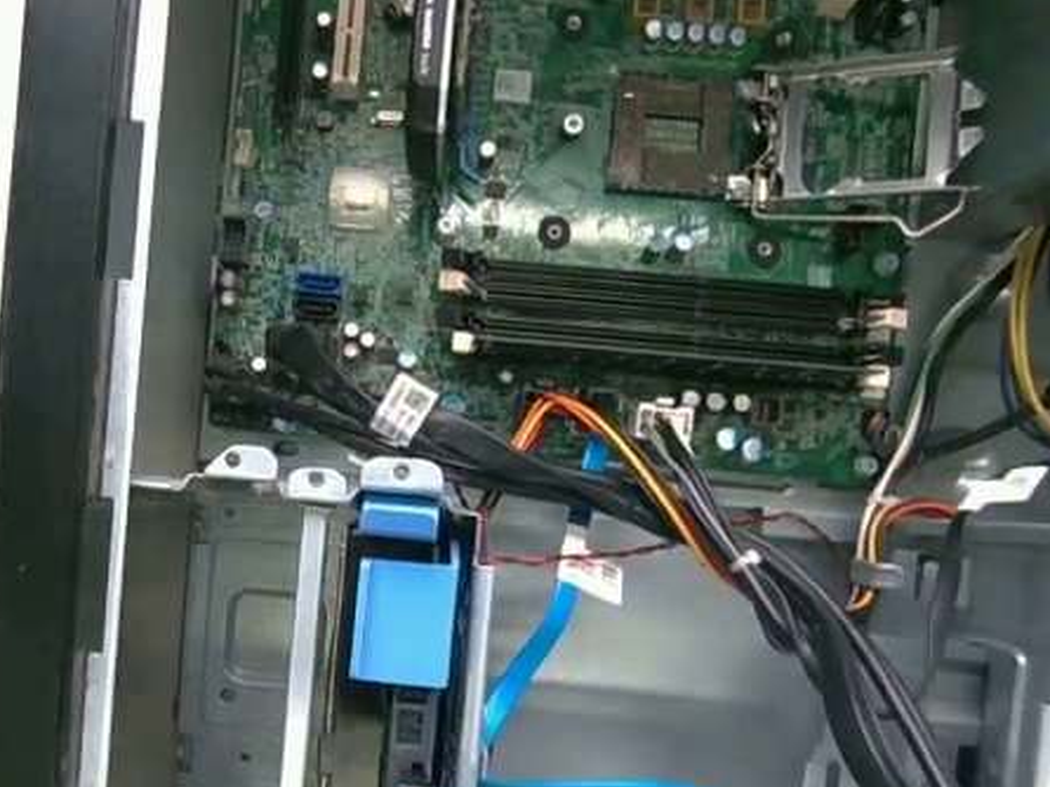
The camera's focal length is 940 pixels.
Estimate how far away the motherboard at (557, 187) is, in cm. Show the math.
True size ≈ 23.8 cm
Edges: (226, 161), (904, 216)
Apparent size = √((904 - 226)² + (216 - 161)²) = 680 px
Depth = focal length · true size / apparent size = 940 · 23.8 / 680 = 32.9 cm
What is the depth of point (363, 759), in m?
0.205
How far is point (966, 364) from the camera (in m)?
0.337
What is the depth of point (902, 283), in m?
0.338
